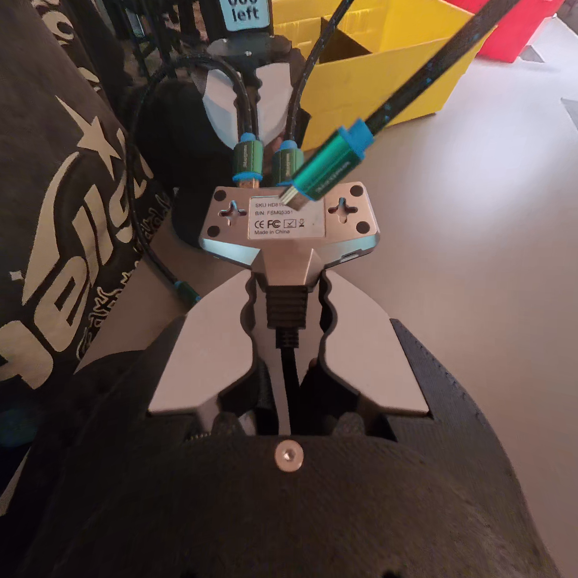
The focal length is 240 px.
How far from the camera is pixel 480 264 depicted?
265 mm

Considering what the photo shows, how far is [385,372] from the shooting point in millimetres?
72

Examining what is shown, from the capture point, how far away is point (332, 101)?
0.302 m

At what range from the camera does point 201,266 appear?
0.258m

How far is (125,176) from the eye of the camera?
0.801 ft

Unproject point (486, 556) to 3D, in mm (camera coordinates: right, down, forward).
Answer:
(31, 42, 38)

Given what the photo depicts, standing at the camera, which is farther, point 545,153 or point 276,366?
point 545,153

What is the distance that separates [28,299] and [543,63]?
0.936m

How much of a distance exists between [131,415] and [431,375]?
83mm

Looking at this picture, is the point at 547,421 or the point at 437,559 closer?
the point at 437,559

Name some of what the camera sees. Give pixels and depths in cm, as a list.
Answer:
- yellow bin (375, 62): 28.1 cm
- loose green plug (328, 169): 9.6 cm
- silver HDMI switch (350, 215): 13.1 cm
- red bin (516, 31): 49.4 cm

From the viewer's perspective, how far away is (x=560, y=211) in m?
0.304

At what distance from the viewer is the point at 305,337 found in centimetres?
22.3

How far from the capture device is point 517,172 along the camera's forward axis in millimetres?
340

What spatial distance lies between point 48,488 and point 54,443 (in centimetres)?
2.5

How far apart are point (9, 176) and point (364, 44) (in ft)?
1.898

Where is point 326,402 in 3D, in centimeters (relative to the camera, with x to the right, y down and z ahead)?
(1.2, 3.5, 7.5)

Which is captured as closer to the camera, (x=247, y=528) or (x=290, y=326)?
(x=247, y=528)
